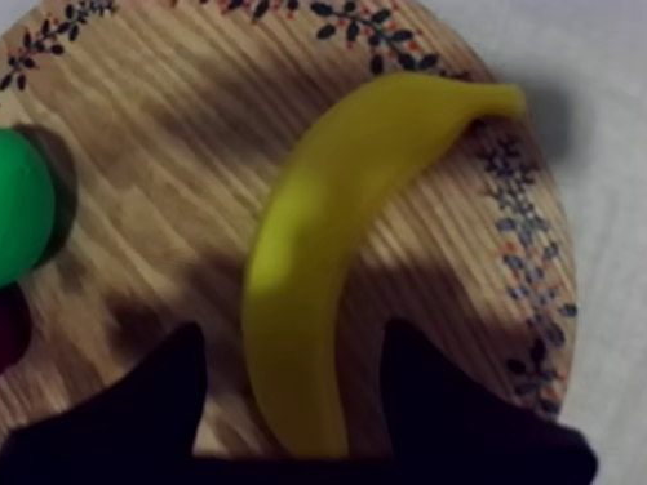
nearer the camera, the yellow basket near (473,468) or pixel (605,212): can't see any yellow basket
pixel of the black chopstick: black chopstick not found
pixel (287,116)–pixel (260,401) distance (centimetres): 10.0
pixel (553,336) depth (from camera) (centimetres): 16.3
